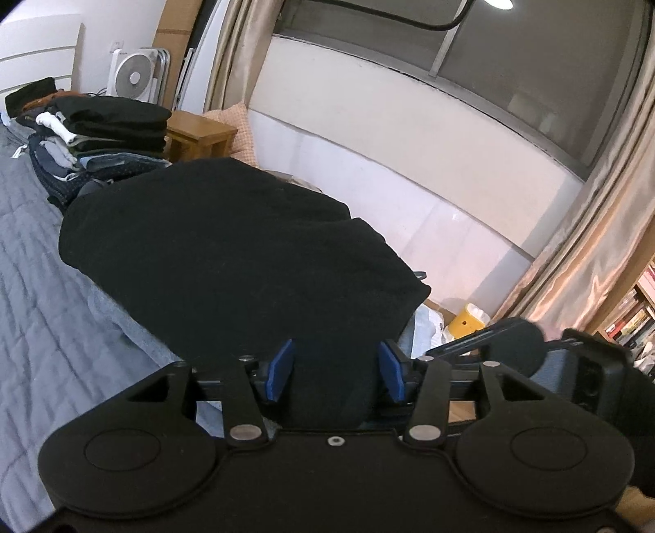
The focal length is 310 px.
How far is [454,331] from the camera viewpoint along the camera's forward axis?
1208 millimetres

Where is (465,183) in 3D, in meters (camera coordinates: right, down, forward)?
(0.485, -0.333, 1.054)

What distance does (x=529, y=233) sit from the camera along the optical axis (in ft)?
3.36

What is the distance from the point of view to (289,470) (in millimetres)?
51

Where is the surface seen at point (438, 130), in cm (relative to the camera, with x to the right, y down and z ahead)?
(37.7, -52.4, 101.3)

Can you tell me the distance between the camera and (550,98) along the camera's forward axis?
0.82 metres

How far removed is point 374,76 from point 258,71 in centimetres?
54.6

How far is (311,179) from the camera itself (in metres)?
1.28

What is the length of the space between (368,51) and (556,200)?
960 millimetres

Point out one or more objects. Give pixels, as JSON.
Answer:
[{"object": "black garment", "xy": [229, 254]}, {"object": "curtained window", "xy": [471, 70]}, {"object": "grey quilt", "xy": [37, 287]}]

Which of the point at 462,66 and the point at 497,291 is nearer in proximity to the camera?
the point at 462,66

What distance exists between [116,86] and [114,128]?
1.05 meters

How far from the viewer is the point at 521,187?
3.196ft

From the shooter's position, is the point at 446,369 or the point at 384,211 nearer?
the point at 446,369

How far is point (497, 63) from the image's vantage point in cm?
84.6

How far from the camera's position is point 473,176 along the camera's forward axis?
103.3cm

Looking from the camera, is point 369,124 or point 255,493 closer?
point 255,493

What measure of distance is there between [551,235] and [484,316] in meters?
0.44
